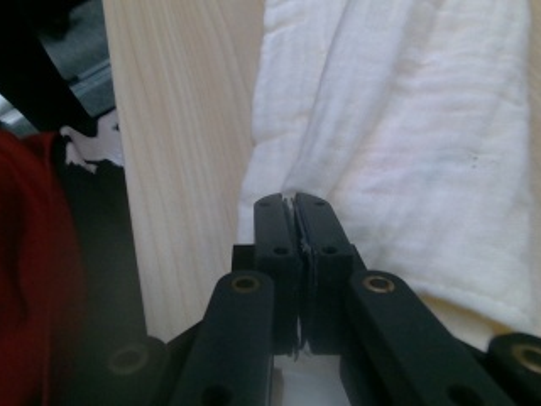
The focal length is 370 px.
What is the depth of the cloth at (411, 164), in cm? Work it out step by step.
Physical size: about 8.1 cm
Endpoints: (249, 164), (530, 164)
Apparent size = 530 - 249 = 281 px
Depth = focal length * physical size / apparent size = 370 * 8.1 / 281 = 10.7 cm
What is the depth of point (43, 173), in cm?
25.0
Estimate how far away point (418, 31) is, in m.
0.140
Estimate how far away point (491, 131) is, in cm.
10.9
